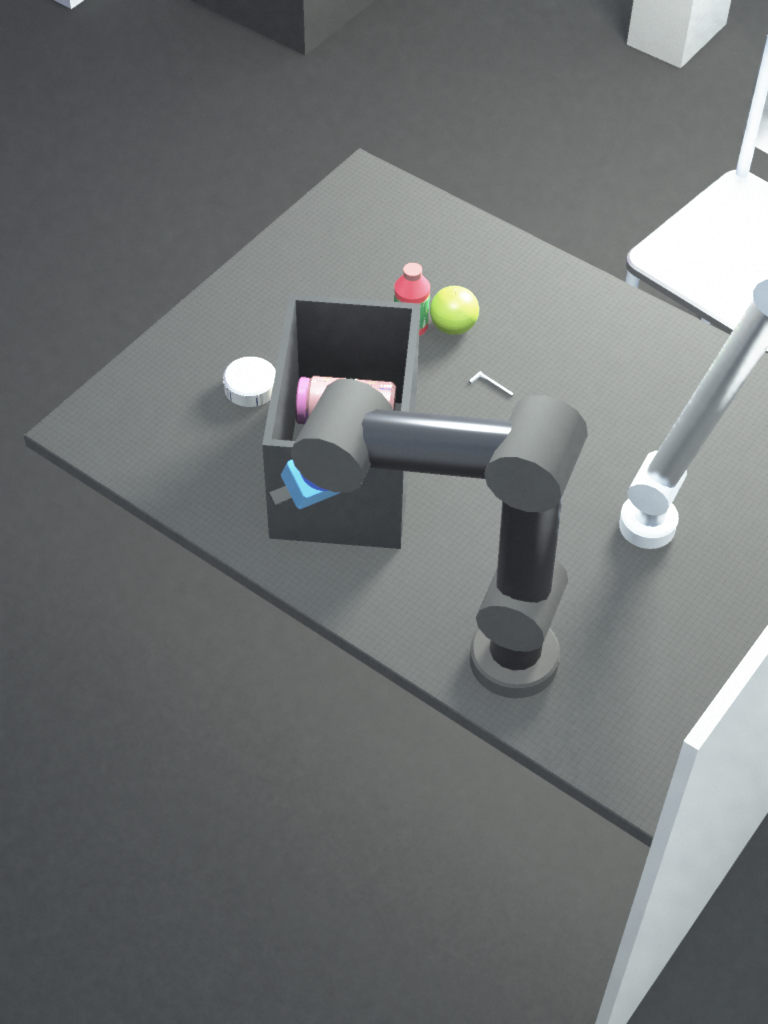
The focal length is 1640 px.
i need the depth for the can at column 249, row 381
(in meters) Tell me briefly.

Estimated at 2.63 m.

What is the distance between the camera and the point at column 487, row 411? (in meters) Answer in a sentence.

That's 2.64 m.

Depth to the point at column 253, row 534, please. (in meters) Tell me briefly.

Estimated at 2.49 m.

